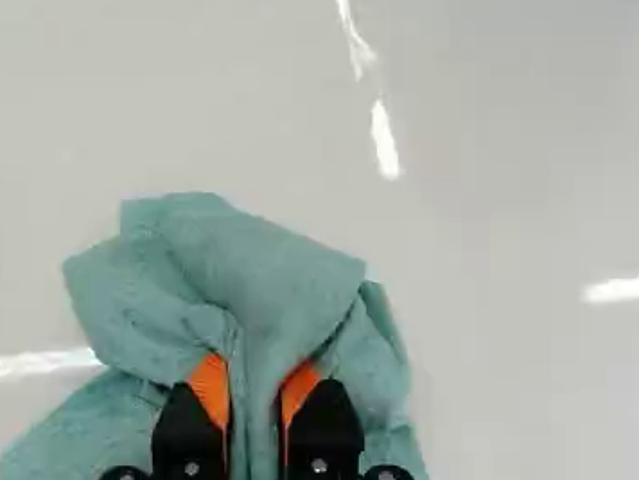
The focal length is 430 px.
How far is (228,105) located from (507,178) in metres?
0.17

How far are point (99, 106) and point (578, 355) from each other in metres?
0.31

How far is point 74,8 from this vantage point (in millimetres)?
301

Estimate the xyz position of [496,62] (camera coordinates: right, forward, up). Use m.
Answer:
(0.115, 0.325, 0.116)

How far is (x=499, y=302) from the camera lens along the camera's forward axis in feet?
0.81

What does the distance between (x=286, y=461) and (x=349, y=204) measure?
0.536 feet

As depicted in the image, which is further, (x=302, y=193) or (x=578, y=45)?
(x=578, y=45)

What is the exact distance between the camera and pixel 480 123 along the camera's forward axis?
299mm

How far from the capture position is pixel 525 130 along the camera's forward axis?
301 millimetres

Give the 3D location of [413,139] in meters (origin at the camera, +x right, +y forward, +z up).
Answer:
(0.056, 0.287, 0.060)

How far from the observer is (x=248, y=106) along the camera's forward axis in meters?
0.28

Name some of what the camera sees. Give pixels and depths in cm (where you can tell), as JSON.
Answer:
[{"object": "towel", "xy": [253, 279]}, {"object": "table", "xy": [183, 62], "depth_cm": 29.1}]

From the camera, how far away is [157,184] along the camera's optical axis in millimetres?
248

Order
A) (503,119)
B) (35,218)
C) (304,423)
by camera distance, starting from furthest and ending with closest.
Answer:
(503,119) → (35,218) → (304,423)

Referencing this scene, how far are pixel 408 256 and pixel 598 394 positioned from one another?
0.380 feet

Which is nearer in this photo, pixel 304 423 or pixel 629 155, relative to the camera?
pixel 304 423

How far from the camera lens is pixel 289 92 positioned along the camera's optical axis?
0.29 meters

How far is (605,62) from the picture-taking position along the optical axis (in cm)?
33.8
